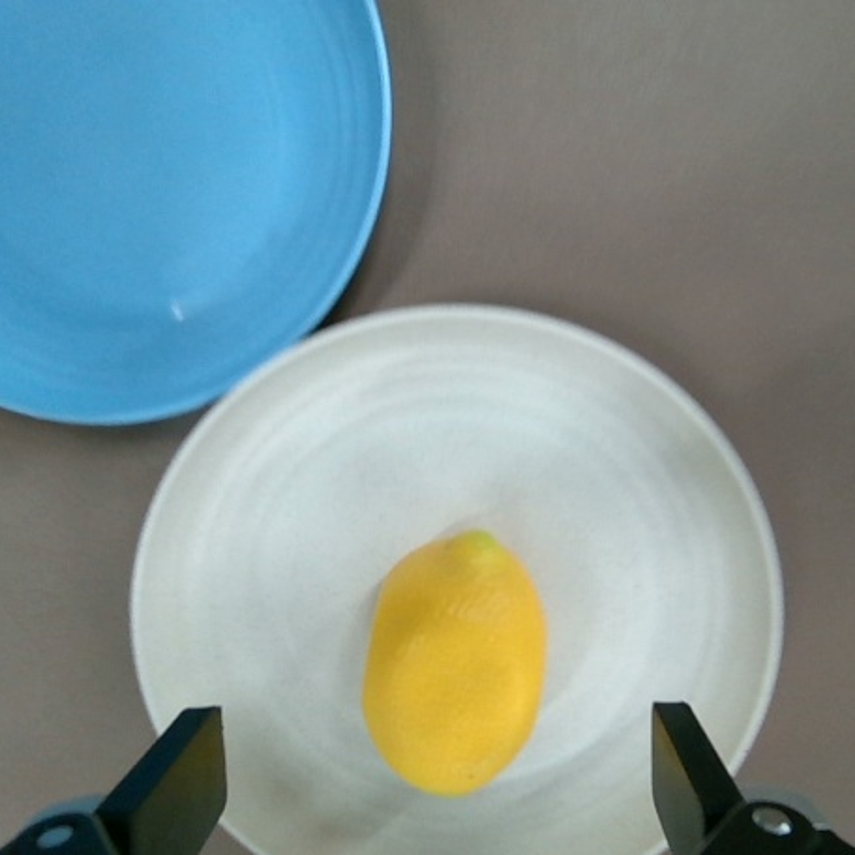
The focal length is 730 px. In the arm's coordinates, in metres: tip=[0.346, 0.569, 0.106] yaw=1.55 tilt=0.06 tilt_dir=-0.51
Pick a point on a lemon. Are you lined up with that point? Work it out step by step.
Lemon: at (458, 638)
Where the gripper would land: (453, 623)
Gap right in the picture ≈ 0.002 m
Gap up in the picture ≈ -0.005 m
Picture right, in the arm's axes = (cos(yaw), sin(yaw)) = (cos(1.55), sin(1.55)) = (0.021, 1.000)
Picture up, in the arm's axes = (-sin(yaw), cos(yaw)) = (-1.000, 0.021)
Move = gap right × picture right + gap up × picture up = 0.002 × (0.021, 1.000) + (-0.005) × (-1.000, 0.021) = (0.005, 0.002) m
New position = tip + move = (0.346, 0.569) + (0.005, 0.002) = (0.351, 0.571) m
Length of the move = √(0.005² + 0.002²) = 0.005 m
Lined up (within 0.02 m)? 0.005 < 0.02, so yes
